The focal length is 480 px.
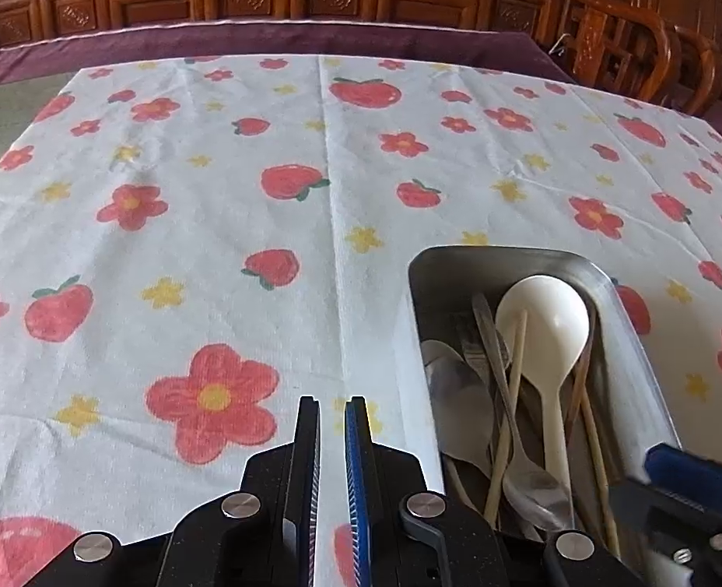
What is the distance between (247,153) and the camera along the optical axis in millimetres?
389

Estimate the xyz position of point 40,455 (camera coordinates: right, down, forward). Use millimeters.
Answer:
(-164, 84, 195)

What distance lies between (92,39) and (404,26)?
2.550ft

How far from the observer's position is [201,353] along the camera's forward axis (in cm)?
25.2

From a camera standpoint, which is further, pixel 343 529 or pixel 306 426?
pixel 343 529

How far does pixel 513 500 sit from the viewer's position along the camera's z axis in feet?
0.626

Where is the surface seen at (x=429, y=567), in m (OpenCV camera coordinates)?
(0.012, 0.047, 0.073)

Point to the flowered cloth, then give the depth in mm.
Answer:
(194,230), 317 mm

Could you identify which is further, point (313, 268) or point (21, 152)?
point (21, 152)

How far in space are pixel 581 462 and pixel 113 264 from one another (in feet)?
1.018

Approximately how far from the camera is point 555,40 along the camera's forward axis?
1041 millimetres

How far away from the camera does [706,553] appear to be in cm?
10.3

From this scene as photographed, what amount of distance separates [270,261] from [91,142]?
0.251 m

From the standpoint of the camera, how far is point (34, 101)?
1.506 feet

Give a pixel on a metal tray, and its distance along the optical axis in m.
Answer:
(629,370), 0.221 m

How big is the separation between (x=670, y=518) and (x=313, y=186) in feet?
1.054

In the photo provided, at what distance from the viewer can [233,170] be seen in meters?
0.370

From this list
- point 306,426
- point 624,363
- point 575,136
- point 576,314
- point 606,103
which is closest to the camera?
point 306,426

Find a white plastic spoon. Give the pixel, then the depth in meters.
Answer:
(545, 308), 0.263 meters

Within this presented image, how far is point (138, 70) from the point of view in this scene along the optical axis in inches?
20.26
